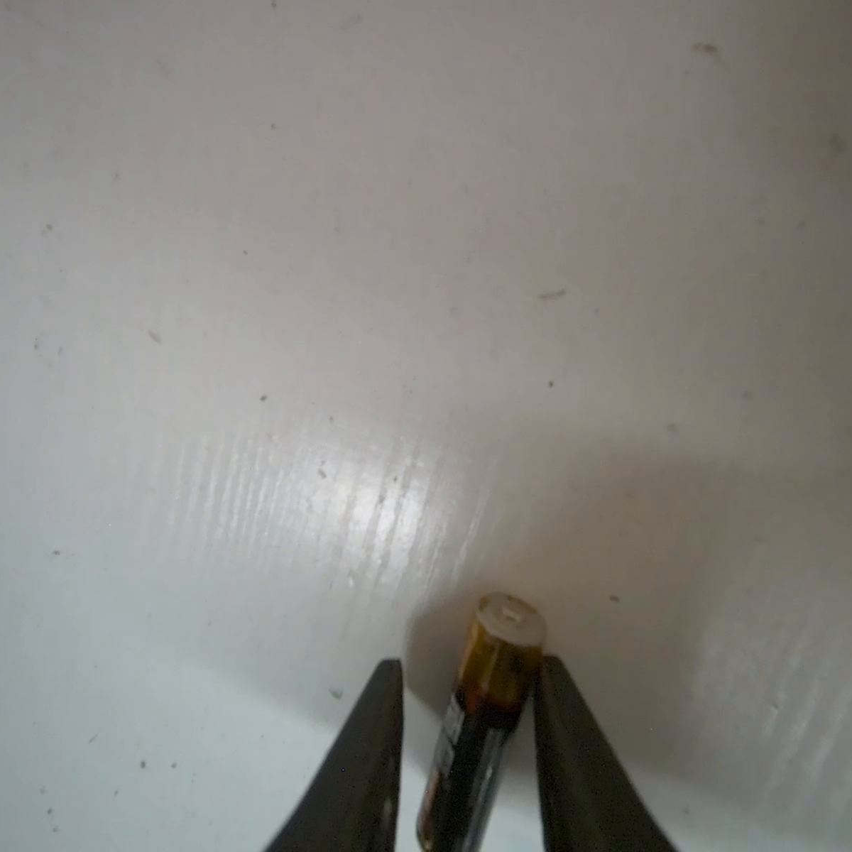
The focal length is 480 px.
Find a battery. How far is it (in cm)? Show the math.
Pixel: (502, 654)
Edges: (443, 716), (509, 736)
Apparent span = √((509 - 443)² + (736 - 716)²) = 69 px
Physical span ≈ 1.3 cm
Depth = focal length · physical span / apparent span = 480 · 1.3 / 69 = 9.0 cm
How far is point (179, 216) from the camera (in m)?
0.095
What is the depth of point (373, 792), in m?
0.069
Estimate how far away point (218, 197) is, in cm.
9.4
